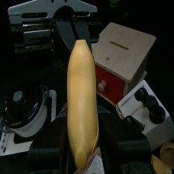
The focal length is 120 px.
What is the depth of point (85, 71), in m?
0.102
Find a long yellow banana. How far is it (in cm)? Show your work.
Location: (82, 99)
Endpoints: (67, 104), (96, 104)
Size in pixels = 96 − 67 = 29 px
Real size ≈ 2.4 cm
Depth = focal length × real size ÷ size in pixels = 120 × 2.4 ÷ 29 = 9.9 cm
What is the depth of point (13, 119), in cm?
29.2
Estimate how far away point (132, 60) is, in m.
0.289
